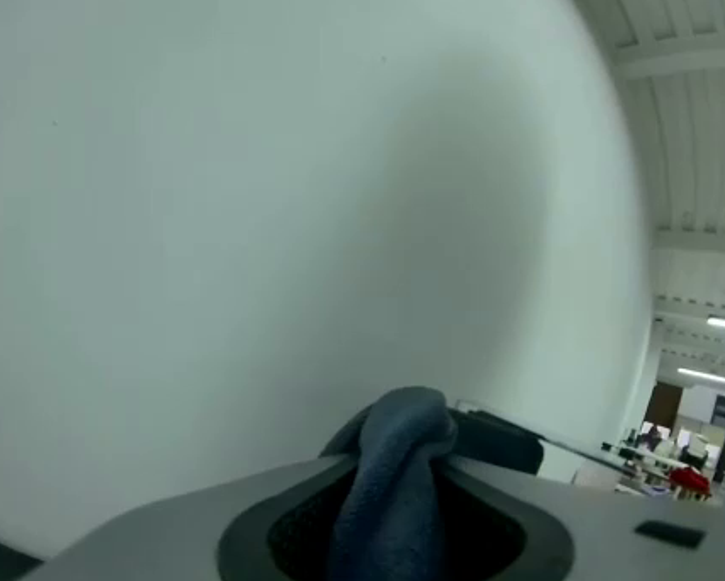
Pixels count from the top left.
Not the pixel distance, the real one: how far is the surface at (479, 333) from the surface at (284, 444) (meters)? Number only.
0.170
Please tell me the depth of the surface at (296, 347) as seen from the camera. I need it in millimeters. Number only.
125
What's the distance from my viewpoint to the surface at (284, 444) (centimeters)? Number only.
12.2
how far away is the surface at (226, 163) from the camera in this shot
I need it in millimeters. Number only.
106
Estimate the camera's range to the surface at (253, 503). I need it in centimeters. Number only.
5.6
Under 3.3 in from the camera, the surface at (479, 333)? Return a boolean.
false
